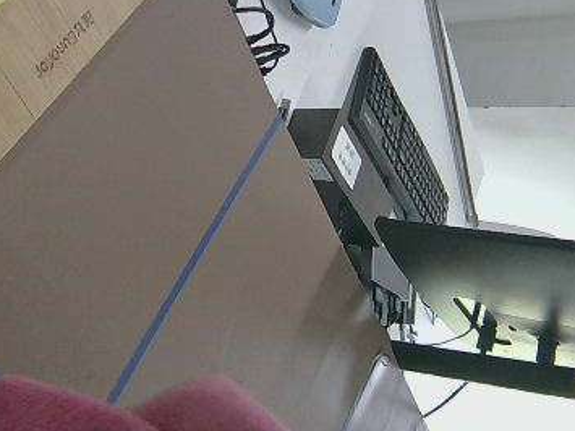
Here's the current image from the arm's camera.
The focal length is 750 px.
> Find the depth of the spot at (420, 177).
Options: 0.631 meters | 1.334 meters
1.334 meters
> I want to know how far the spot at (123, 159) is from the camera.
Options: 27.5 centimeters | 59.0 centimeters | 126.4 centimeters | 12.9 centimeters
59.0 centimeters
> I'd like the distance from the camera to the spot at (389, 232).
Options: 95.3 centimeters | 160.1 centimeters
95.3 centimeters
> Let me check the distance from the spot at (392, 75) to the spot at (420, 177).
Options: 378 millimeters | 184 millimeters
184 millimeters
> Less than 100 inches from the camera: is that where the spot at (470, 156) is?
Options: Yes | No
Yes
